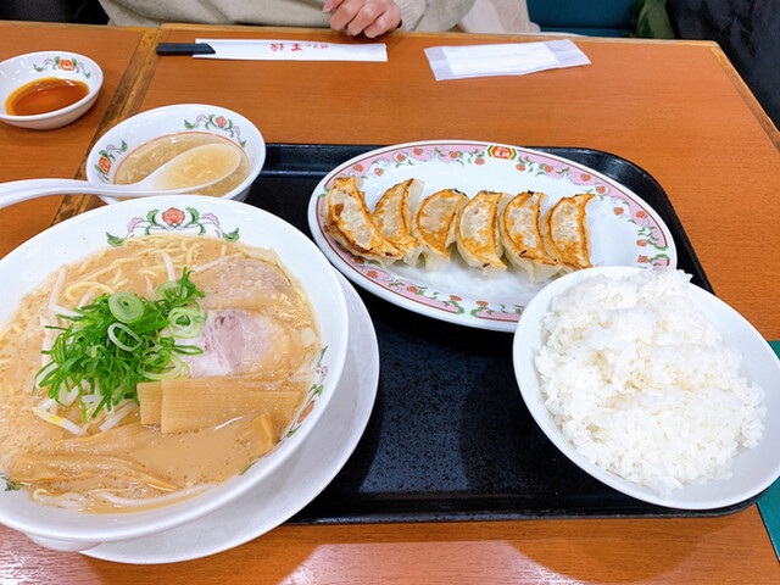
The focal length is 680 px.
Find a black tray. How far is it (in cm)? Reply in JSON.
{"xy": [456, 393], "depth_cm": 39.5}
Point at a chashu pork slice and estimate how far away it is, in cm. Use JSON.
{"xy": [244, 345], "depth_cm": 34.2}
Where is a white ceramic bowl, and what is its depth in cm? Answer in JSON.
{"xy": [176, 124], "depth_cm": 50.6}
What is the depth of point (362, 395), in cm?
35.2
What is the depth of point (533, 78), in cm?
64.3
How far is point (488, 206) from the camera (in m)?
0.481
